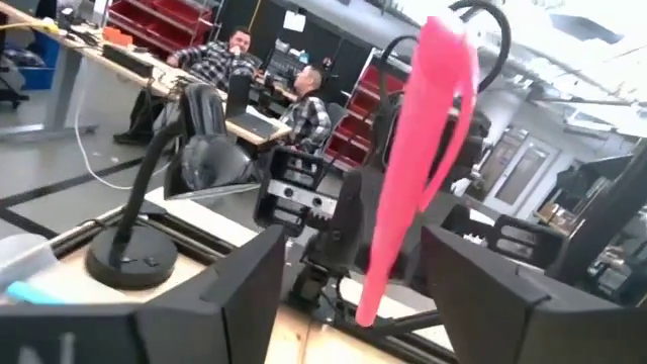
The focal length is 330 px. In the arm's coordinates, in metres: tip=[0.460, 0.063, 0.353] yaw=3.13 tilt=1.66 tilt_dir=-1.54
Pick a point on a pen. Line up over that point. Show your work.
Pen: at (414, 161)
Going straight down, the gripper lands at: (356, 242)
Gap right in the image: about -0.001 m
Gap up in the image: about -0.014 m (measured parallel to the ground, though from here the point appears above the landing spot)
Image right, in the arm's axes = (cos(yaw), sin(yaw)) = (cos(3.13), sin(3.13)) = (-1.000, 0.012)
Image up, in the arm's axes = (-sin(yaw), cos(yaw)) = (-0.012, -1.000)
Move = gap right * image right + gap up * image up = -0.001 * (-1.000, 0.012) + (-0.014) * (-0.012, -1.000) = (0.001, 0.014) m
Target = tip + move = (0.460, 0.063) + (0.001, 0.014) = (0.461, 0.077) m
Length of the move = sqrt(0.001^2 + 0.014^2) = 0.014 m
Lined up before the move (within 0.02 m)? 0.014 < 0.02, so yes
